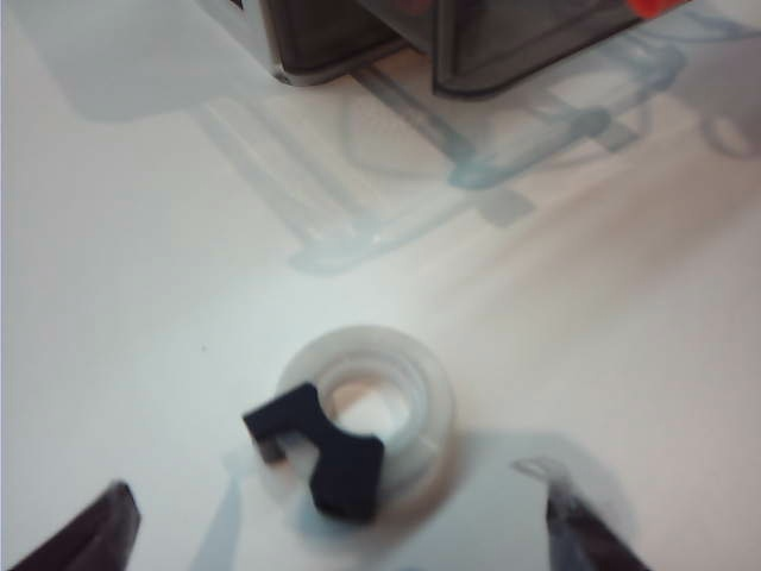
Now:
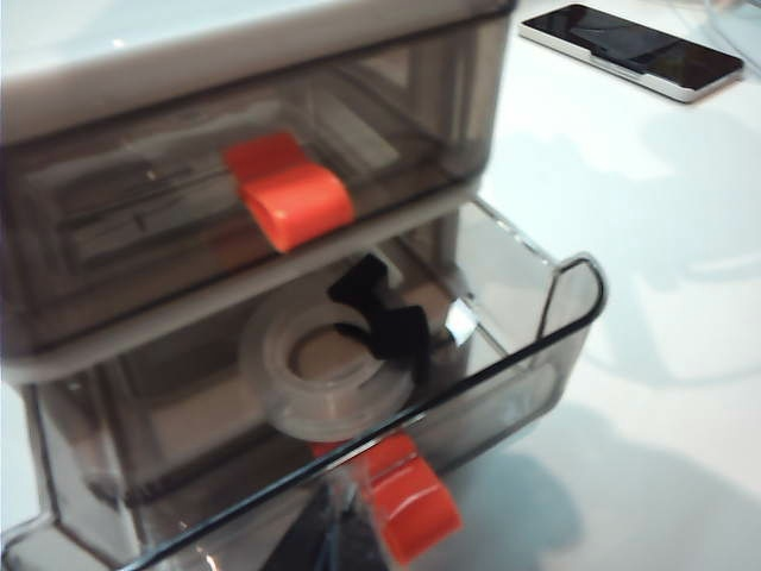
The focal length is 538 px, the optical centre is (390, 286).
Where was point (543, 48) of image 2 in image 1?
out of view
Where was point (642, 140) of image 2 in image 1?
out of view
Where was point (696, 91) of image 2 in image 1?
out of view
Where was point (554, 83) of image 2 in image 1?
out of view
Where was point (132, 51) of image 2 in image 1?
out of view
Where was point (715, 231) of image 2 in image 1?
out of view
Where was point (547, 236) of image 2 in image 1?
out of view
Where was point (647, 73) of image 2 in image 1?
out of view
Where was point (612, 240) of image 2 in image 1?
out of view
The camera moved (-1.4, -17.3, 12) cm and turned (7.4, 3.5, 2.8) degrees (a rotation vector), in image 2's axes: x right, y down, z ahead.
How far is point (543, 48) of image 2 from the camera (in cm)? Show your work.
Match in image 1: out of view, so can't triangulate
Depth ≈ 45.3 cm
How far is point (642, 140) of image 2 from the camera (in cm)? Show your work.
Match in image 1: out of view, so can't triangulate
Depth ≈ 34.8 cm
